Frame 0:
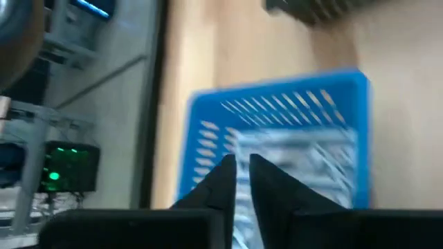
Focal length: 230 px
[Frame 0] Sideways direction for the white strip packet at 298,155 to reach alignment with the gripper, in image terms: left.
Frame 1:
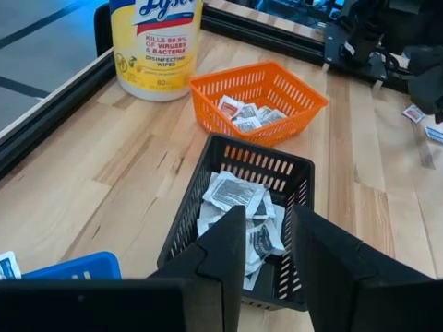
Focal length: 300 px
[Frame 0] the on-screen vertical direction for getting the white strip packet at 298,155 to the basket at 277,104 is up
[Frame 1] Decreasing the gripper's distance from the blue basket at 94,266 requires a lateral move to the left.
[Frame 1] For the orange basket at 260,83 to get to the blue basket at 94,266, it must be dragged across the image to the left.
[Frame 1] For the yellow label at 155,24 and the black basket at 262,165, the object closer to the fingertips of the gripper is the black basket.
